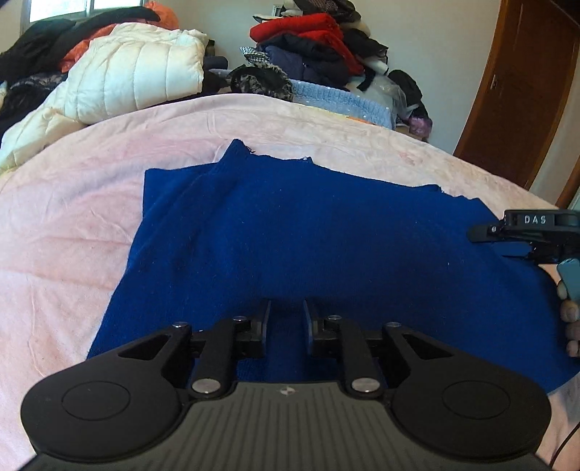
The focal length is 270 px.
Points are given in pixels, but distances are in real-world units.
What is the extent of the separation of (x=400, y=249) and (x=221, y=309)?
0.148 metres

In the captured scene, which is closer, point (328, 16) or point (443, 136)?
point (328, 16)

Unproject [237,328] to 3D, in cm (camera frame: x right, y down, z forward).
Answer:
(-1.8, 3.3, 9.7)

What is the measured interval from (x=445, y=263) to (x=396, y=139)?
1.143 ft

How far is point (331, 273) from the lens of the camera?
18.0cm

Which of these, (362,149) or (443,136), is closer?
(362,149)

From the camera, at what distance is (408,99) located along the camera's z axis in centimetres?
153.0

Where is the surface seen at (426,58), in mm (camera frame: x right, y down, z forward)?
(1048, -1359, 1493)

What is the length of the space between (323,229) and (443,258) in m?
0.111

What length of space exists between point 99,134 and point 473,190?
0.622 meters

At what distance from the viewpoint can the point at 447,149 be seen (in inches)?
74.03

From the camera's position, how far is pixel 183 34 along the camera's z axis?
0.441 metres

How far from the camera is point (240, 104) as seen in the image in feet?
1.442

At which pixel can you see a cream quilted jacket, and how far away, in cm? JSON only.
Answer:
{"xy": [138, 76], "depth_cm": 37.1}

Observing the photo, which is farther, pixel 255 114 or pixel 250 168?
pixel 255 114

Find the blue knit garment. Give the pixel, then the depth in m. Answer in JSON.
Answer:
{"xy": [308, 232], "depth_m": 0.207}

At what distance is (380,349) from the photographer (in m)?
0.091

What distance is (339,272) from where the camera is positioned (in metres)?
0.182

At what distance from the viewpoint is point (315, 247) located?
19.7 centimetres

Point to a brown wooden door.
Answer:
(522, 91)
